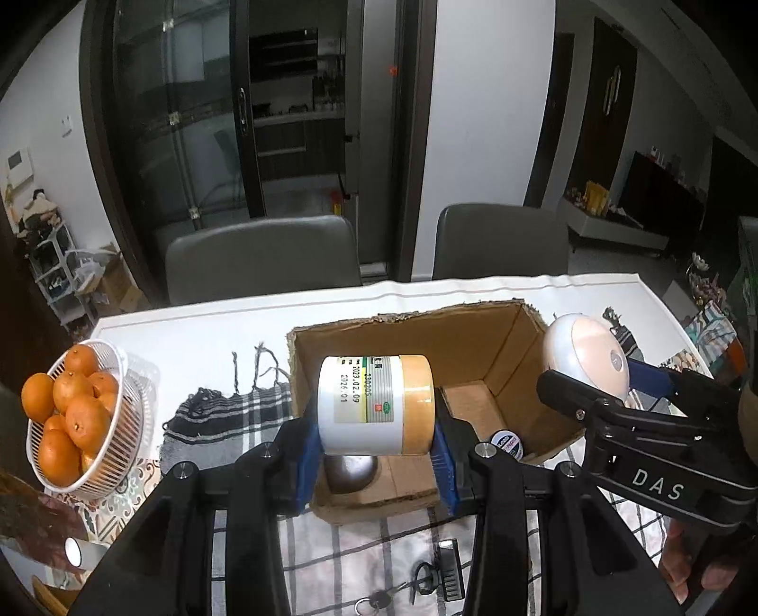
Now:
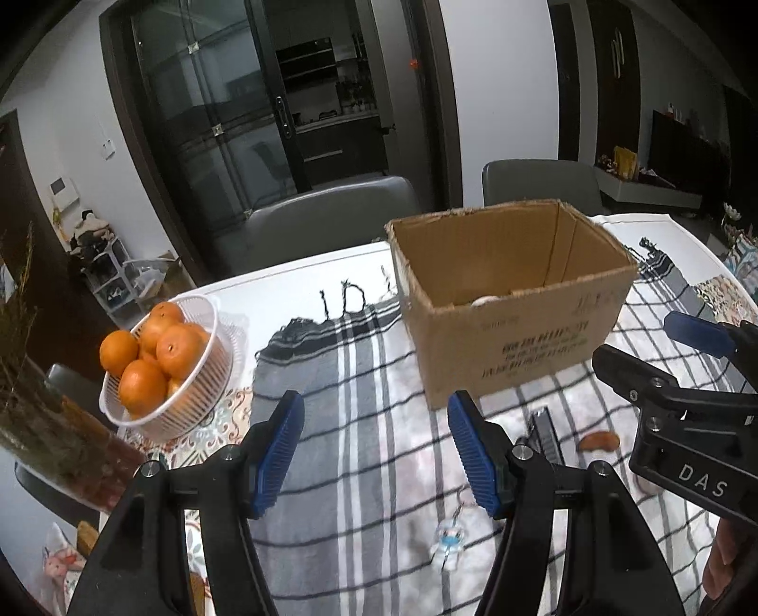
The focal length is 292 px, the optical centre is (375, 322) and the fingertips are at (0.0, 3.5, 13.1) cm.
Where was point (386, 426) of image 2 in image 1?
[288, 534]
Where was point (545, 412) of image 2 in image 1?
[454, 547]
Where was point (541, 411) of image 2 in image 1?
[449, 544]
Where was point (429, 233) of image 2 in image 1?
[346, 340]
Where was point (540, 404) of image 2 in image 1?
[451, 532]
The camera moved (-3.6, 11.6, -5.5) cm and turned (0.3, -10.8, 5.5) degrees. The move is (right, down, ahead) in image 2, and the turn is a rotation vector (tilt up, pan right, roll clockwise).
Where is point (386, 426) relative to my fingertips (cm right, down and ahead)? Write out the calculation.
Match in image 1: (288, 534)
Lens distortion: too large to triangulate
Depth by eye: about 29.9 cm
Right of the camera: about 1.2 cm
Down from the camera: about 11.2 cm
Offset = (right, down, depth) - fingertips = (1.2, 11.2, 29.9) - (0.0, 3.5, 13.1) = (1.2, 7.7, 16.8) cm
Between the fingers? no
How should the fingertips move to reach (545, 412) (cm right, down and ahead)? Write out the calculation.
Match in image 1: (454, 547)
Lens distortion: too large to triangulate
Depth by eye: about 24.5 cm
Right of the camera: about 17.0 cm
Down from the camera: about 9.0 cm
Offset = (right, down, depth) - fingertips = (17.0, 9.0, 24.5) - (0.0, 3.5, 13.1) = (17.0, 5.5, 11.4) cm
Between the fingers? no
